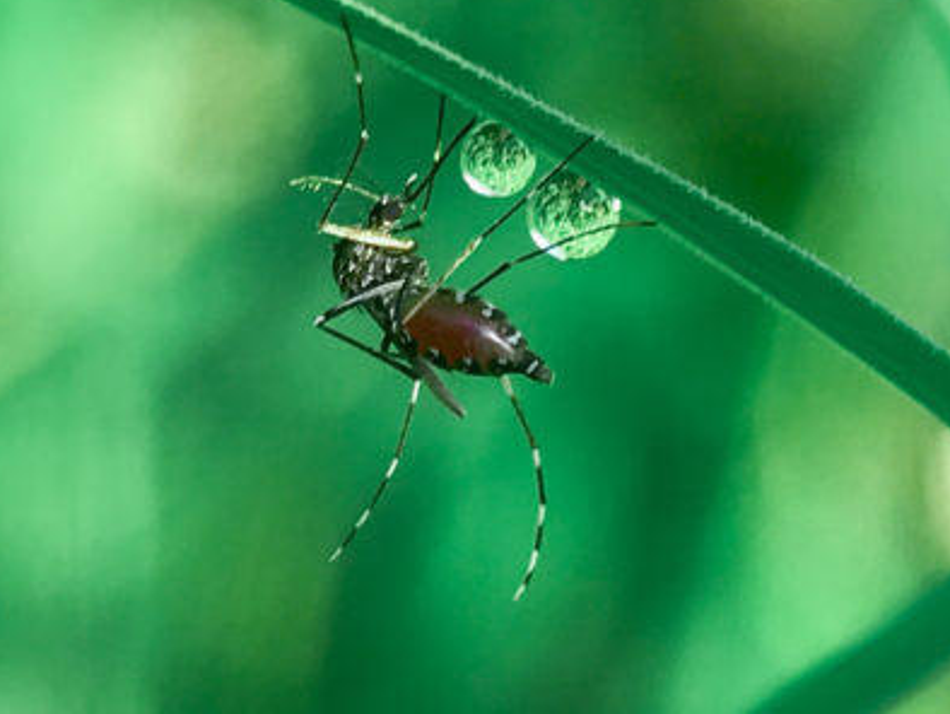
From the lens, the small water bead at <572, 218> is about 1.7in away.
The depth at the mosquito at <427, 302> is 1.9in.
Between the small water bead at <572, 218> and point <100, 548>, the distance is 0.8in.
From the look of it, point <169, 177> is 2.3in from the camera.
In camera coordinates, point <100, 548> has a depth of 2.2in.
From where the picture was taken, point <683, 527> is about 2.2in away.
